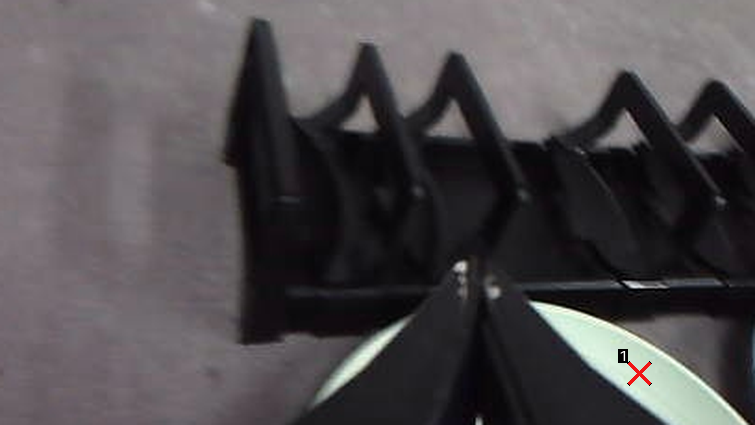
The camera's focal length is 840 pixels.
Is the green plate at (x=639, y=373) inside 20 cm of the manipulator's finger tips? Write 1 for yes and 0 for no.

0

